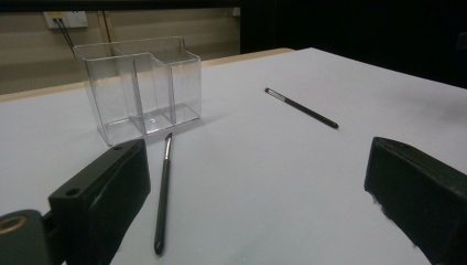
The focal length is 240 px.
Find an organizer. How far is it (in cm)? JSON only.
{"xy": [141, 74], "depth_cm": 25.6}
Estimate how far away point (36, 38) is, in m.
1.13
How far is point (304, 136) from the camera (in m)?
0.32
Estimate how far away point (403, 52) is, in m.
1.00
